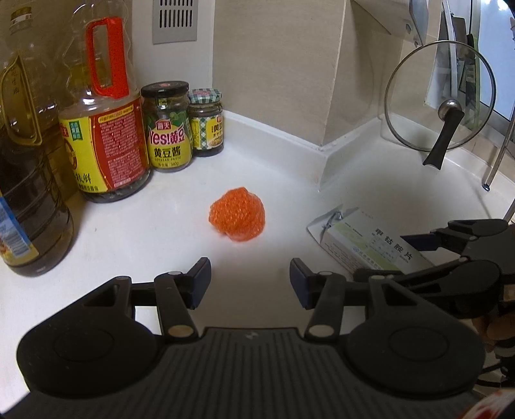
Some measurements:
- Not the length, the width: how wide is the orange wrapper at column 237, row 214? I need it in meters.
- 0.054 metres
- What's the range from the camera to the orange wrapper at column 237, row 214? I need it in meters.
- 0.225 metres
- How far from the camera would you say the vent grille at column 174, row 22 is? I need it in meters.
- 0.272 metres
